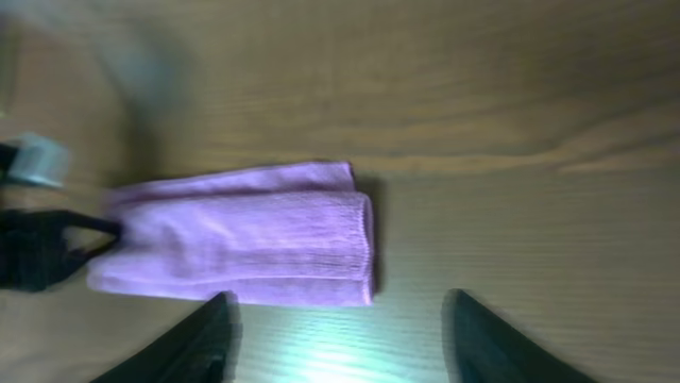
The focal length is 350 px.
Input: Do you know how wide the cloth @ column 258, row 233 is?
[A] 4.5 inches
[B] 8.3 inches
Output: A
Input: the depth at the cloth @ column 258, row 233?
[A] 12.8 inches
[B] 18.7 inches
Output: A
